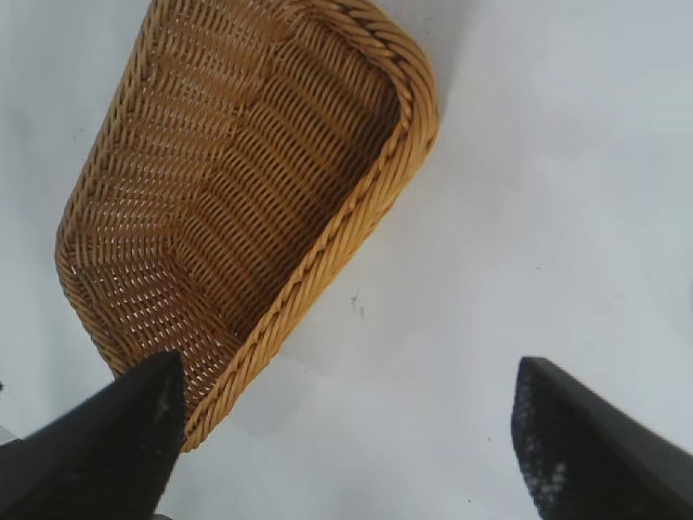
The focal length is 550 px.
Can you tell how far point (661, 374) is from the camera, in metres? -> 0.266 metres
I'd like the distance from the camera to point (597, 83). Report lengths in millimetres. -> 273 millimetres
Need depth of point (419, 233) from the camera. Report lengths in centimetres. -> 32.4 centimetres
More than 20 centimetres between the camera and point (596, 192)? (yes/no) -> Yes
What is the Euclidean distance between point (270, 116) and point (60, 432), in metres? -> 0.306 metres
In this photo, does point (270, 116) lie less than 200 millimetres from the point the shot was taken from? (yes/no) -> No
